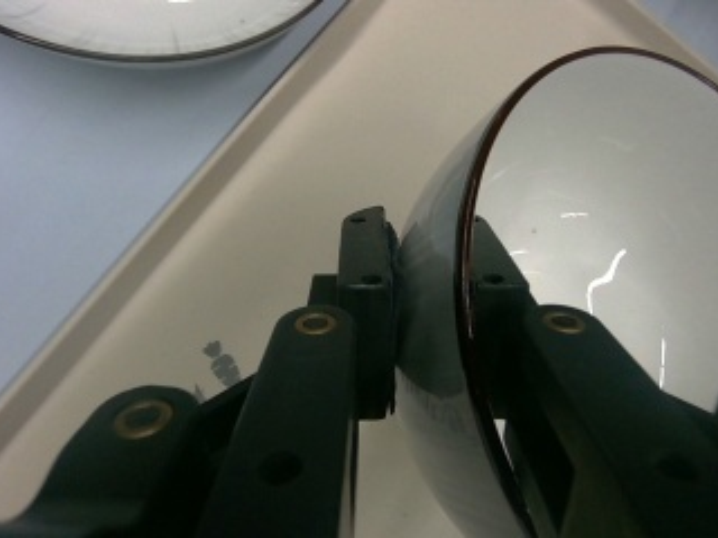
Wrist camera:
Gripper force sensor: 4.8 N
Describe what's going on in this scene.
A dark gripper has its two fingers on either side of the rim of a whitish bowl with a brown edge. The bowl is over a beige tray with a small grey printed design on it. Part of another white, dark-rimmed dish shows at the top left, on a pale bluish surface.

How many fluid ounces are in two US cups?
16 fluid ounces

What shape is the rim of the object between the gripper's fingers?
Round

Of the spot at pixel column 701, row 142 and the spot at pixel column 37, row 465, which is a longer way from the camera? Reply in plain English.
When the spot at pixel column 701, row 142 and the spot at pixel column 37, row 465 are compared by camera distance, the farther is the spot at pixel column 37, row 465.

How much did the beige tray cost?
I can't tell the tray's price from the photo.

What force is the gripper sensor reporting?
The gripper force sensor reads 4.8 N.

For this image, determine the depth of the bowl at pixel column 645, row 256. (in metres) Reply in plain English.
From where the picture was taken, the bowl at pixel column 645, row 256 is about 0.163 meters away.

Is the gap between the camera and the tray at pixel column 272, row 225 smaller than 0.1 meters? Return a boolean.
False

